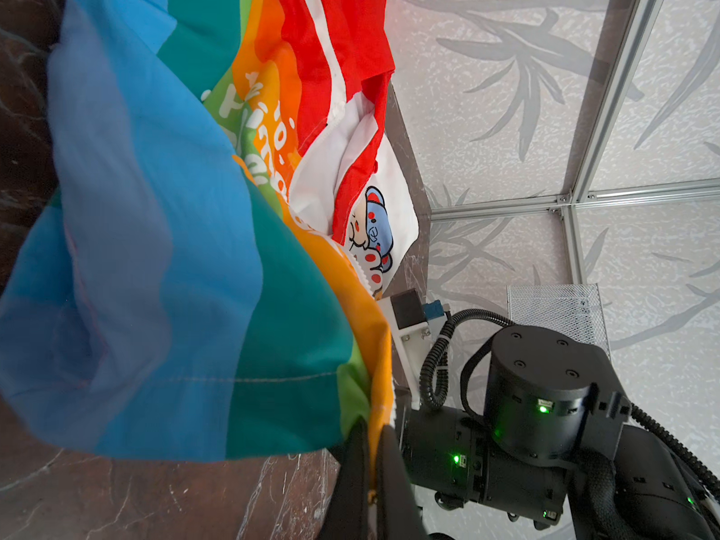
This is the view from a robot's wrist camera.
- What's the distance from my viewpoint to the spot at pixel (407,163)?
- around 25 in
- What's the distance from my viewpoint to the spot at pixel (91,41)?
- around 5 in
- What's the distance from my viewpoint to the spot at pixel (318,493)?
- around 12 in
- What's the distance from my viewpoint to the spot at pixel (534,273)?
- around 31 in
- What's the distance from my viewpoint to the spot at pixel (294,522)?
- around 11 in
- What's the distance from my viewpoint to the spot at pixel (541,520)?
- around 8 in
